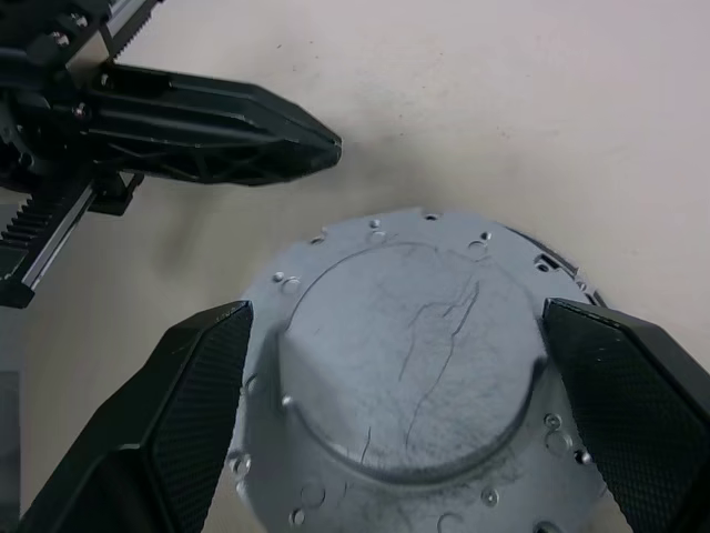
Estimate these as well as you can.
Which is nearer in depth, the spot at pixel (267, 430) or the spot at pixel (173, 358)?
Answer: I'd say the spot at pixel (173, 358).
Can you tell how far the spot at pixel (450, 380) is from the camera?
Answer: Maybe 9.1cm.
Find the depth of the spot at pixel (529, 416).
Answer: Its depth is about 8.7cm.
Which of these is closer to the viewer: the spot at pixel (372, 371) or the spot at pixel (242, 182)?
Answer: That's the spot at pixel (372, 371).
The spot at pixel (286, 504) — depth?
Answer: Its depth is about 8.6cm.
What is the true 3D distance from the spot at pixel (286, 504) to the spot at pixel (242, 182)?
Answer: ~9.3cm
